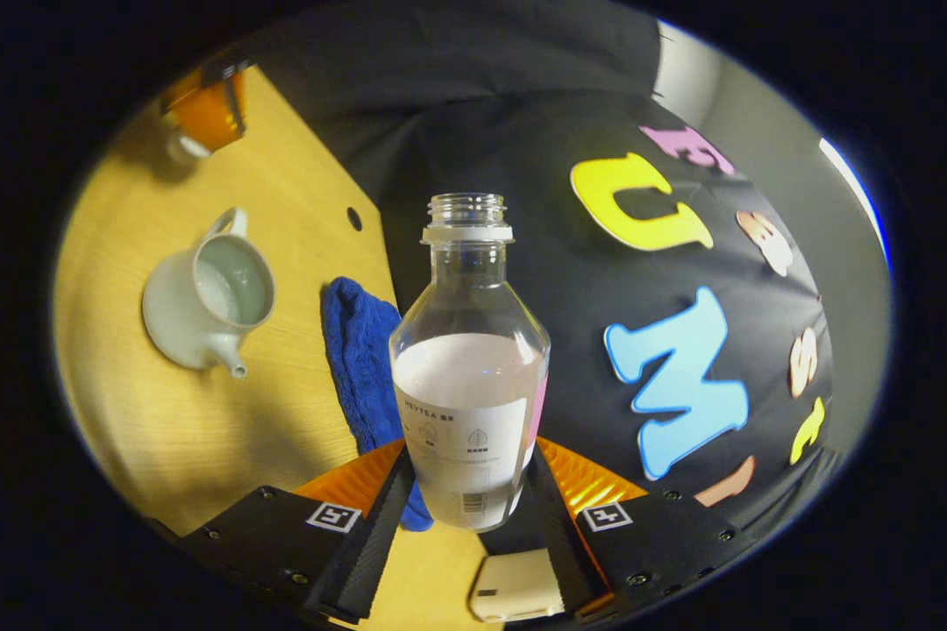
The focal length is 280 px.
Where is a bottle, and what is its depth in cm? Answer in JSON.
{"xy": [469, 340], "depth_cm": 8.4}
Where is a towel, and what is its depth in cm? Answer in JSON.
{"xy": [359, 316], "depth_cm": 34.3}
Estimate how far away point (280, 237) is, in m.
0.301
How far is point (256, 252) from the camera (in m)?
0.163
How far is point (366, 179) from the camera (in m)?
0.742
